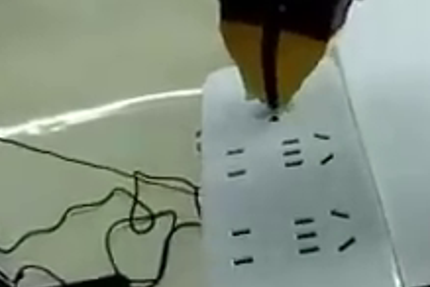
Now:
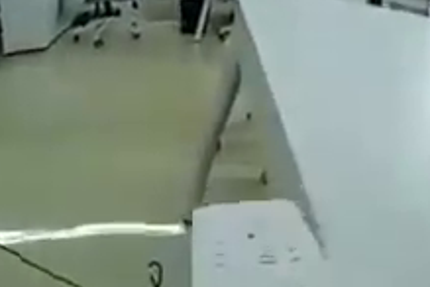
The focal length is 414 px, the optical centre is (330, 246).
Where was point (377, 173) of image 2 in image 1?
[428, 50]
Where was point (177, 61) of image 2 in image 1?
out of view
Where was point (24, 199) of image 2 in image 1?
[64, 87]
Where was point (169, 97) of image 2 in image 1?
out of view
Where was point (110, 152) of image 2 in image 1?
[150, 26]
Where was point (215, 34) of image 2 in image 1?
out of view
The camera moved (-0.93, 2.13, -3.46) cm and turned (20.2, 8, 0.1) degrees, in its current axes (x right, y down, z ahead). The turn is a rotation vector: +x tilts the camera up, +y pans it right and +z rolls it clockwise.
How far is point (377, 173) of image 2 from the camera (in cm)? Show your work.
Match in image 1: (428, 50)
Lens distortion: too large to triangulate
Estimated depth ≈ 31.6 cm
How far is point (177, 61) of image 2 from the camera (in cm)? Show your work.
Match in image 1: out of view, so can't triangulate
Estimated depth ≈ 250.2 cm
